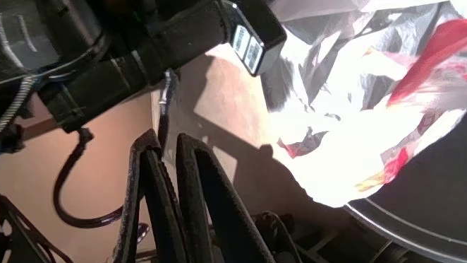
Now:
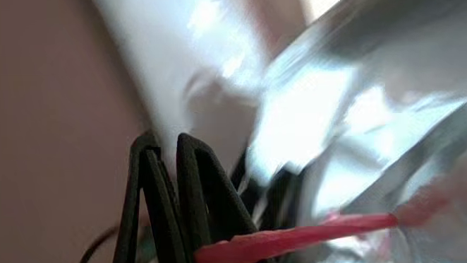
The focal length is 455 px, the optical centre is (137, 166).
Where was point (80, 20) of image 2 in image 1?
out of view
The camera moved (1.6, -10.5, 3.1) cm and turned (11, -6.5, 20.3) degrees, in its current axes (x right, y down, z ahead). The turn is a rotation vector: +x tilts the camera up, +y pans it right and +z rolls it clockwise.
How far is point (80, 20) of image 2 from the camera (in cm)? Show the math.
Same point in image 1: out of view, so can't triangulate
Depth: about 73.4 cm
